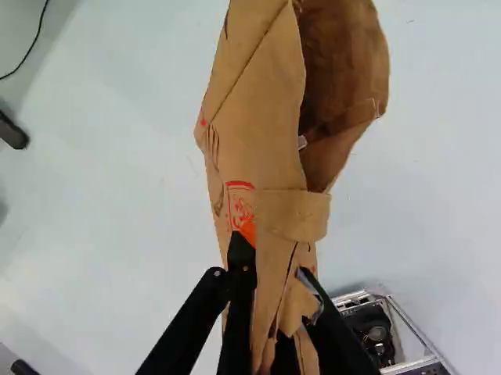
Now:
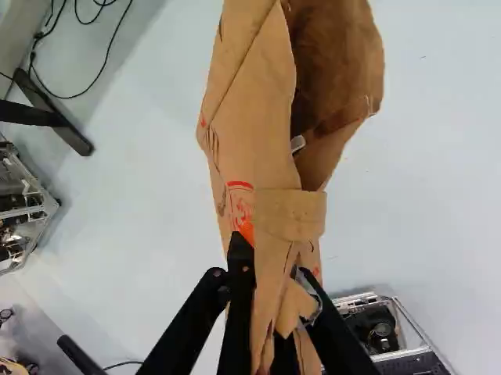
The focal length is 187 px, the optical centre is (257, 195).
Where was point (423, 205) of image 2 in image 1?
[415, 190]
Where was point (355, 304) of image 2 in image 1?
[345, 306]
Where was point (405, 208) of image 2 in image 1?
[396, 195]
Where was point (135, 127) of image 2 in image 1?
[75, 111]
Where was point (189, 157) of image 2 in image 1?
[145, 145]
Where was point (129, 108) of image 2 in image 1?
[67, 88]
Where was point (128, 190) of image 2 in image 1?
[73, 188]
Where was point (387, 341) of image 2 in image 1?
[382, 345]
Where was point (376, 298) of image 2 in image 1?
[369, 298]
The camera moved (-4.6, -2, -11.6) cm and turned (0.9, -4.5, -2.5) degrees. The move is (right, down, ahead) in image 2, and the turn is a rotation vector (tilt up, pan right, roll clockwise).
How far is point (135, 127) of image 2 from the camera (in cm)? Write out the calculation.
Match in image 1: (75, 111)
Lens distortion: too large to triangulate
Depth by eye ≈ 82.9 cm
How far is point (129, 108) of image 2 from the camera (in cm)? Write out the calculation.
Match in image 1: (67, 88)
Lens distortion: too large to triangulate
Depth by eye ≈ 82.1 cm
